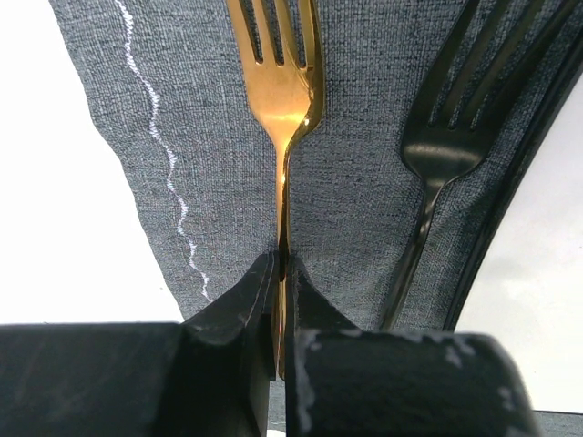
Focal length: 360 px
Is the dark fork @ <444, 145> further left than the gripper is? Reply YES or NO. NO
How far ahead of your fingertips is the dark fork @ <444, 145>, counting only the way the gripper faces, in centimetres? approximately 0.6 centimetres
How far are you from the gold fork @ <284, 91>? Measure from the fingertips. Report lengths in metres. approximately 0.072 metres
